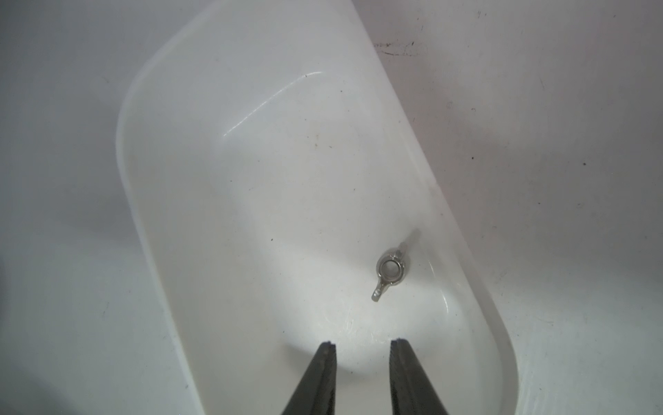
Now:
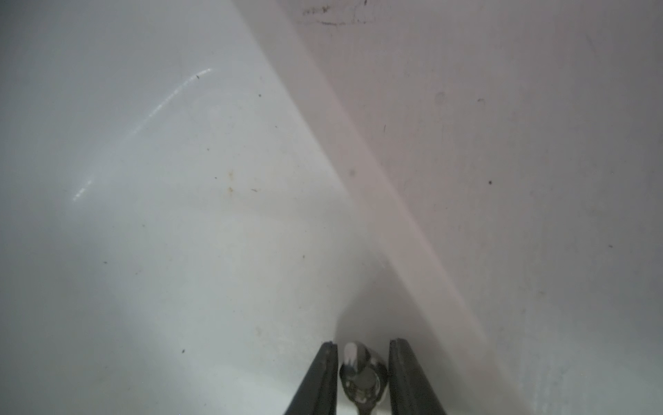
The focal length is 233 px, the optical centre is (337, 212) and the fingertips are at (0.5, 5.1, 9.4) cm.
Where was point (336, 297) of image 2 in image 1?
[370, 215]
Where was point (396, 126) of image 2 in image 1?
[421, 118]
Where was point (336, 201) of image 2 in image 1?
[378, 159]
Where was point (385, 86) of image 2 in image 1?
[418, 94]
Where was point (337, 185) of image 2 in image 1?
[380, 149]
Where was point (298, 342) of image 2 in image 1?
[343, 240]
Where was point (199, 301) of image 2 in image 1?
[285, 210]
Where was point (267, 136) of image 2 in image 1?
[341, 115]
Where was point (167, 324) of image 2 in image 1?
[264, 222]
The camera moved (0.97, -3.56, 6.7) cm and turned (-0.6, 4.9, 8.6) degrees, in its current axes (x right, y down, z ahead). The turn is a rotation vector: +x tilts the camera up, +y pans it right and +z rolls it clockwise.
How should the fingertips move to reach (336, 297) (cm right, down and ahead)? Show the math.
In image 1: (370, 215)
Lens distortion: small
With the camera's turn undone = (370, 215) rotated by (0.6, -4.9, -8.6) degrees = (350, 209)
Shift in y = 209 − 297 = -88 px
Pixels from centre = 209 − 212 = -3 px
Depth = (focal length × move down − pixels from centre × move ahead) / shift = (233 × (-3.56) − (-3) × 6.7) / (-88) = (-829.48 − (-20.1)) / (-88) = -809.38 / (-88) = 9.2 cm
Right of the camera ≈ 0.0 cm
Down from the camera ≈ 3.1 cm
Offset = (right, down, depth) − fingertips = (0.0, 3.1, 9.2) − (0.5, 5.1, 9.4) = (-0.5, -2.0, -0.2) cm
Is that point where the fingertips would close? no
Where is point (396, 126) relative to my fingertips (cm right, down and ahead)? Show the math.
In image 1: (421, 118)
Lens distortion: small, but non-square pixels can throw off triangulation
Estimated depth ≈ 9.4 cm
Right of the camera ≈ 2.4 cm
Down from the camera ≈ -3.2 cm
Offset = (right, down, depth) − fingertips = (2.4, -3.2, 9.4) − (0.5, 5.1, 9.4) = (1.9, -8.3, 0.0) cm
Is that point where the fingertips would close? no
